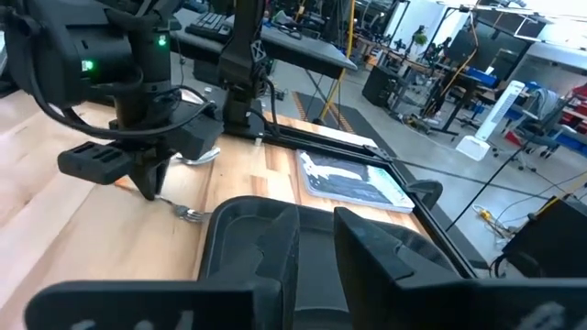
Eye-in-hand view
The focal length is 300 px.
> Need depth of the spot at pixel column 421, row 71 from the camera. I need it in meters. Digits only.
4.365
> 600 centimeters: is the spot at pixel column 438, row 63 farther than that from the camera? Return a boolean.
False
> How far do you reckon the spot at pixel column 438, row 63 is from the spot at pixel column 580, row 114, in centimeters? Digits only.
250.8
